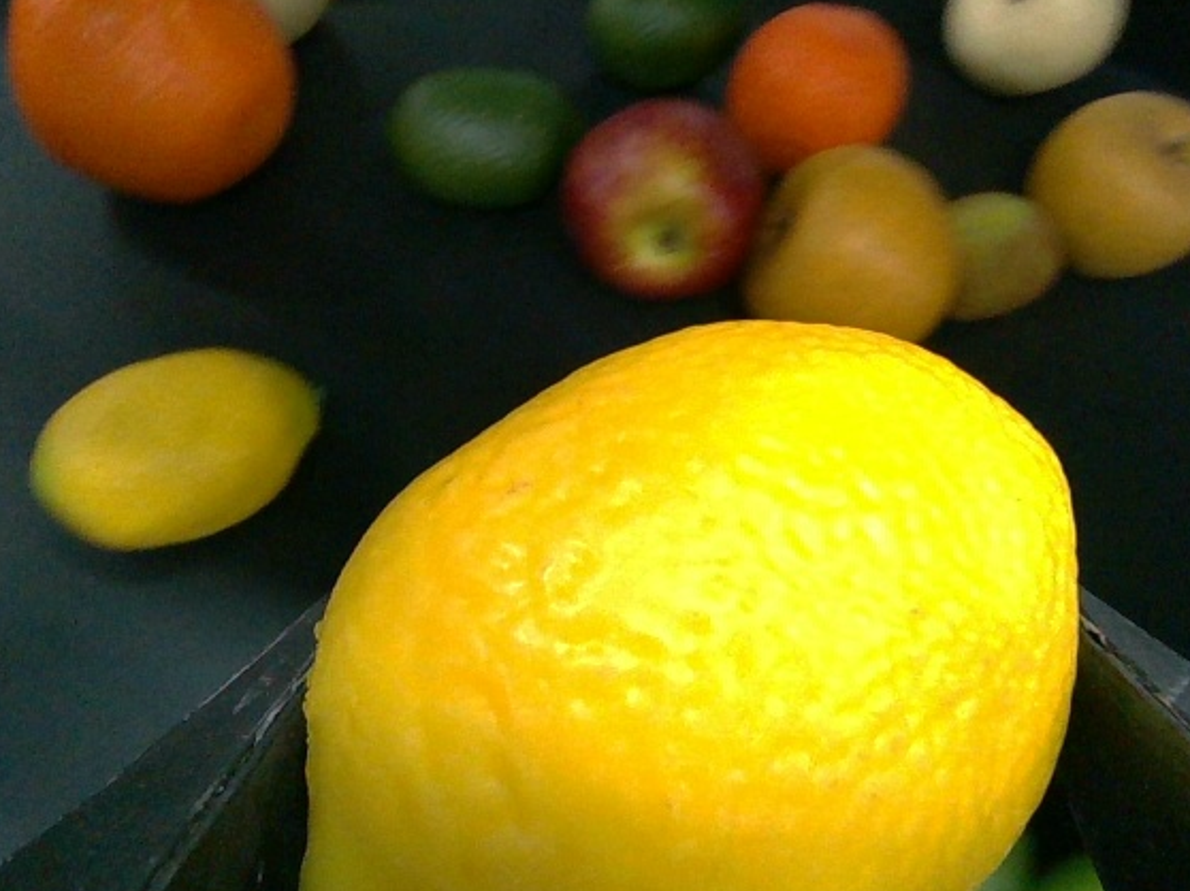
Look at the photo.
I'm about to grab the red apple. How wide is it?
77 mm

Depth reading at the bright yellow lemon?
62 mm

